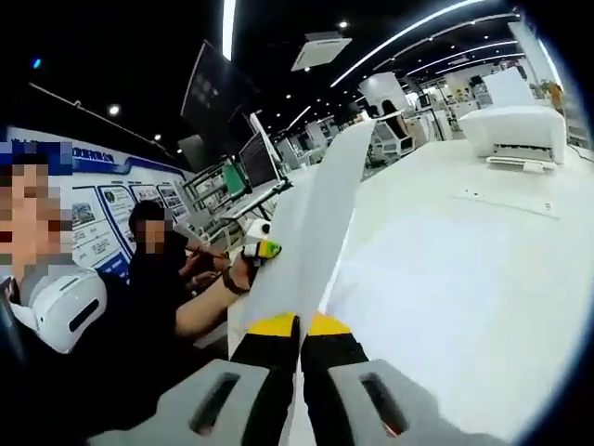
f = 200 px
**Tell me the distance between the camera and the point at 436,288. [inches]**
The depth is 7.9 inches.

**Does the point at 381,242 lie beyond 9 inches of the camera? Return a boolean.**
True

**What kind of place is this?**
It looks like an open office or lab with a dark ceiling and bright strip lights.

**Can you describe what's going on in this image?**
A gripper with yellow-marked tips is at a white sheet above a pale table, while people sit off to the left in a large office-like room.

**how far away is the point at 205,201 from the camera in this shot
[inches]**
Around 178.7 inches.

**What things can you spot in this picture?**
There are two people, a white printer-like machine, a sheet of paper, dark screens, office chairs, wall posters and a gripper.

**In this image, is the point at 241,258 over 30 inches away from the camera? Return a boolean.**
False

